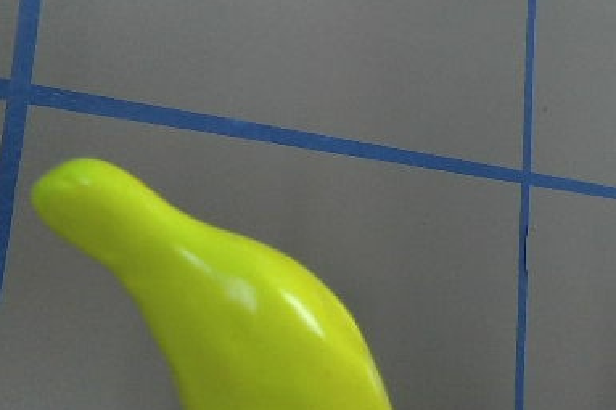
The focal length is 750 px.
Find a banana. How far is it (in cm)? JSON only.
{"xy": [282, 394], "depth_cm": 12.1}
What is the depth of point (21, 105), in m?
0.358
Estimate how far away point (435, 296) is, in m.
0.508
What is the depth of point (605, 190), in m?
0.634
